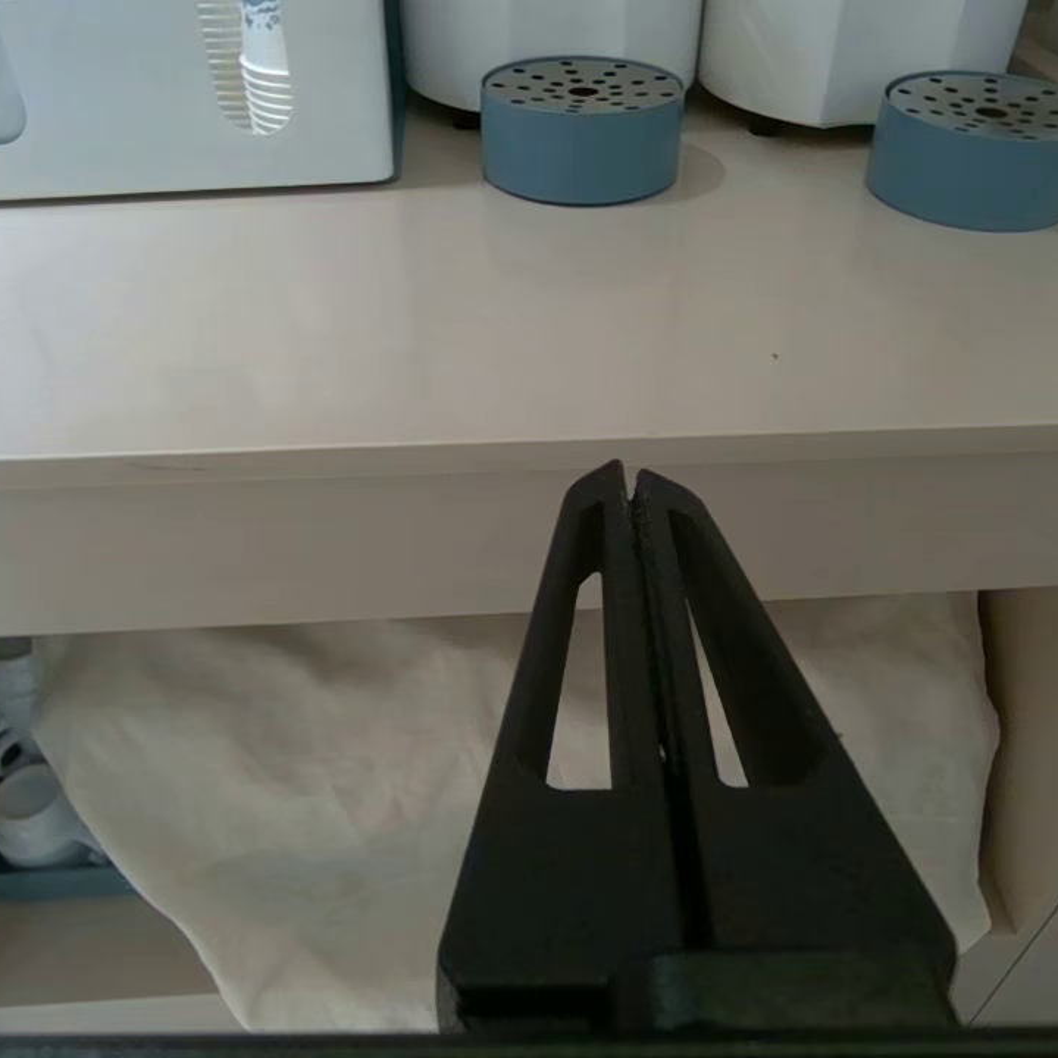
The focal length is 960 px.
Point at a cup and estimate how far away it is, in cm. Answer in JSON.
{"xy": [40, 835], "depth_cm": 70.2}
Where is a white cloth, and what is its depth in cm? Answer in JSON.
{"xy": [269, 751], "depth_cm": 66.6}
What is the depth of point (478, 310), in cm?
44.0
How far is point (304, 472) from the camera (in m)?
0.365
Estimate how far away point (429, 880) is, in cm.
70.9
